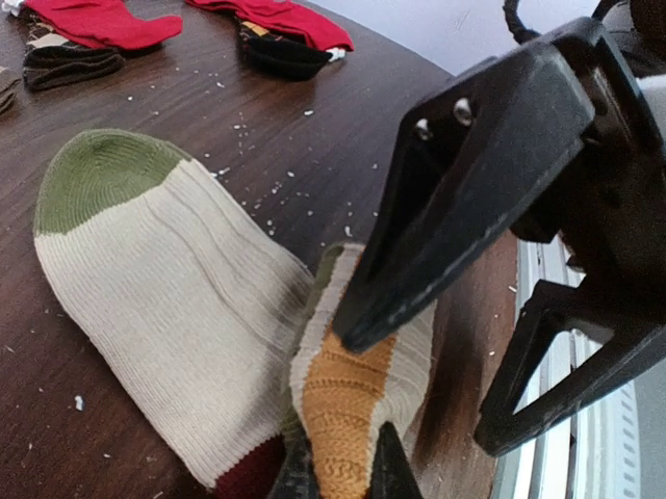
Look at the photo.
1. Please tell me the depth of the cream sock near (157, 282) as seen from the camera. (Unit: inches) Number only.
4.6
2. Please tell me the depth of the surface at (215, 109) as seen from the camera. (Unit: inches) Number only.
7.9
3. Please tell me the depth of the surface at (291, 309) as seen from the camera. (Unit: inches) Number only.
5.2
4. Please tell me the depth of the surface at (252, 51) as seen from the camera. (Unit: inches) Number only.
9.5
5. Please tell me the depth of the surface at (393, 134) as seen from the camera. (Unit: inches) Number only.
10.4
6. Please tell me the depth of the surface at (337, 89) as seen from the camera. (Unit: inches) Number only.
11.0
